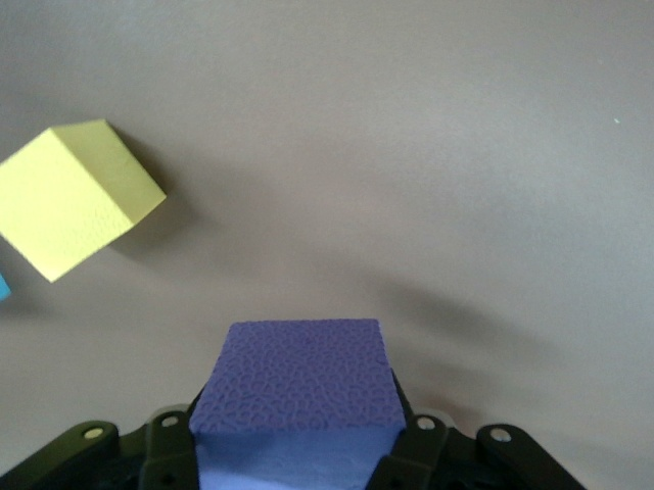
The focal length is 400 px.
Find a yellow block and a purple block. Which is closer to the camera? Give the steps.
Yellow block: pixel (76, 189), depth ~ 20.0 cm
Purple block: pixel (298, 410), depth ~ 10.8 cm
Comparison: 10.8 < 20.0
Closer: purple block
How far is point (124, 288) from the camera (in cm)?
29.1
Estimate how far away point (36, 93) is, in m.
0.24
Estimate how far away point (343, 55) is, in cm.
24.3
